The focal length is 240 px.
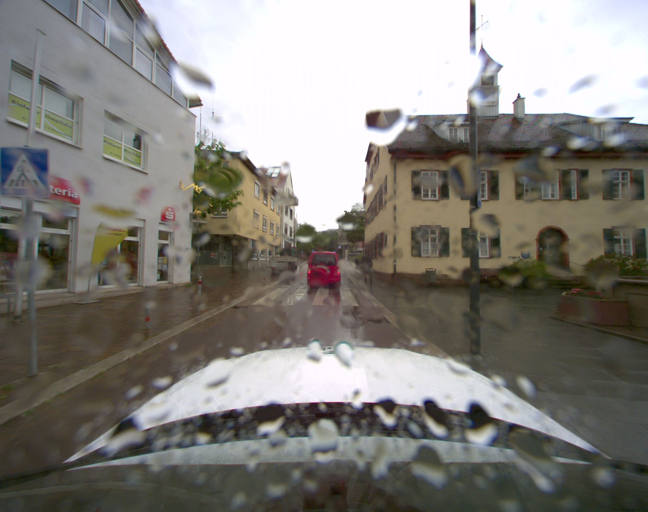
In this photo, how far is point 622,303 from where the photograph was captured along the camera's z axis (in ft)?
16.4

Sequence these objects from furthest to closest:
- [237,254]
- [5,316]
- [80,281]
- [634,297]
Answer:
[237,254], [80,281], [5,316], [634,297]

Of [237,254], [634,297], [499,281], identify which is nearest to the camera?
[634,297]

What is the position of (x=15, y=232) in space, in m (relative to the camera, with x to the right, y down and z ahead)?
(-8.15, -0.57, 6.30)

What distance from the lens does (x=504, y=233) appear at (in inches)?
505

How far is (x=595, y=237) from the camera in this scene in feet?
41.5

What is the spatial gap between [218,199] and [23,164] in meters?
12.1

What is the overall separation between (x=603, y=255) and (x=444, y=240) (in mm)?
7835

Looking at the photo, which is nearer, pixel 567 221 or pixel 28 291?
pixel 28 291

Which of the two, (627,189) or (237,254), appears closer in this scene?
(627,189)

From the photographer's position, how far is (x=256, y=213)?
2660cm

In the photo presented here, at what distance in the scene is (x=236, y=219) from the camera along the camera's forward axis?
70.9ft

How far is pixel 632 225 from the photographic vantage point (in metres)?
12.6

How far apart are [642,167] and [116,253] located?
24937 millimetres

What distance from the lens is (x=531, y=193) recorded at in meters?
13.0

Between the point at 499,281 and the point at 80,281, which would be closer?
the point at 80,281

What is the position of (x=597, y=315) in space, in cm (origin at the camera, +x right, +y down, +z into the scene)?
(558, 124, 504)

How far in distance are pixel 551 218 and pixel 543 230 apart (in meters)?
0.75

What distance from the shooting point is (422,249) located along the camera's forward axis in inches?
514

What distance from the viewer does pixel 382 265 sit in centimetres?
1479

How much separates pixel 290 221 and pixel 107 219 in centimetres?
3531

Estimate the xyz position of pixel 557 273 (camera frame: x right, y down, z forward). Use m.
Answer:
(12.34, 0.99, 13.07)

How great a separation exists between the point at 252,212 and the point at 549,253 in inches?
949
